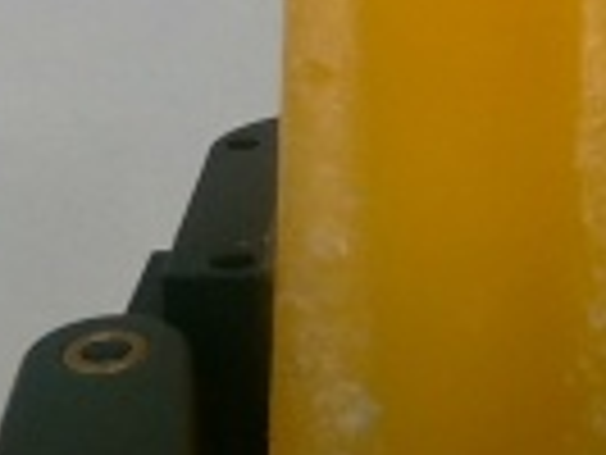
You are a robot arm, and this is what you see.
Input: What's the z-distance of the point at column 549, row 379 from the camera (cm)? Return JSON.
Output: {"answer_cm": 7.2}
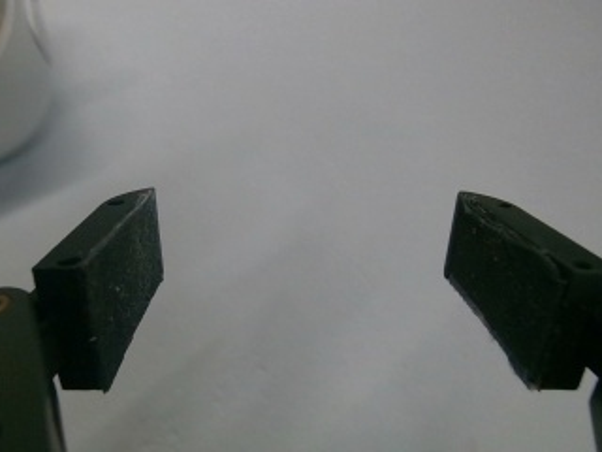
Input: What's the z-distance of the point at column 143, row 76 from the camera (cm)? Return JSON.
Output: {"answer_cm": 22.3}
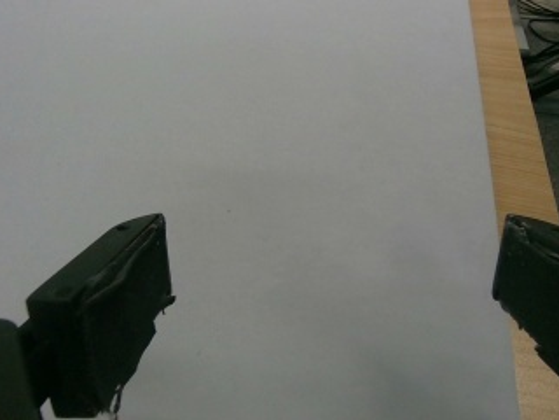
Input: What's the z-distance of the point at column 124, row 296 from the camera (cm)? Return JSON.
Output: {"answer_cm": 7.3}
